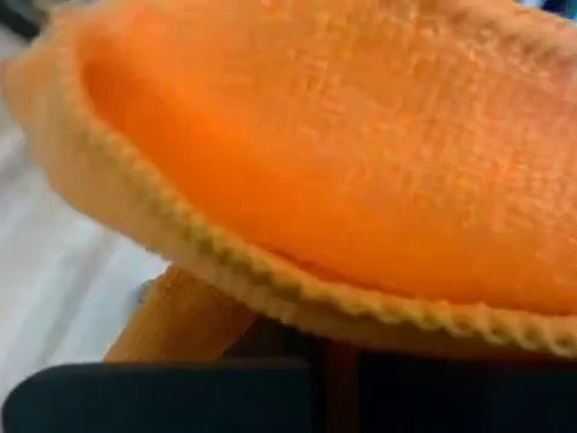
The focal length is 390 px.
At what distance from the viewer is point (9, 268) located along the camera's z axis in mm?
345

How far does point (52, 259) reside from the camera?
370 millimetres

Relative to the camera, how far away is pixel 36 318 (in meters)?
0.340

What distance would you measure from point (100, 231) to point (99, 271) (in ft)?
0.148

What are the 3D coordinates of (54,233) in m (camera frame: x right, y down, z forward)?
(-0.228, 0.017, 0.383)

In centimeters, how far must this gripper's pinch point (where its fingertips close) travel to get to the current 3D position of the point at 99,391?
8.1

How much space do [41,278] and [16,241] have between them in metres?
0.041

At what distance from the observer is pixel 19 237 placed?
362mm

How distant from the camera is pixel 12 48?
0.449 metres

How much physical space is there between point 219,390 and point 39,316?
380 millimetres

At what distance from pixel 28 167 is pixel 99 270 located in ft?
0.413

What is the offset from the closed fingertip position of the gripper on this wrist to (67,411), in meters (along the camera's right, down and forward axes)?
(-0.034, -0.001, -0.074)

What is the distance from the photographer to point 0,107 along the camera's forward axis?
1.340 feet

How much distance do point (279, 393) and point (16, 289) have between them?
38.9 cm

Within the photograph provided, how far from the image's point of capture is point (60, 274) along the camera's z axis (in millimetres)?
368

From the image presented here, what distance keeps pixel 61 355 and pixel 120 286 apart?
81 millimetres

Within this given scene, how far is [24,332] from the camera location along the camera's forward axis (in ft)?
1.085

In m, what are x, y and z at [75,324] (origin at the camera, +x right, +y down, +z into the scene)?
(-0.195, 0.098, 0.357)

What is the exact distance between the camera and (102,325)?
1.216 feet

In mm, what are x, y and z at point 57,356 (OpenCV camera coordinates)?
(-199, 121, 336)
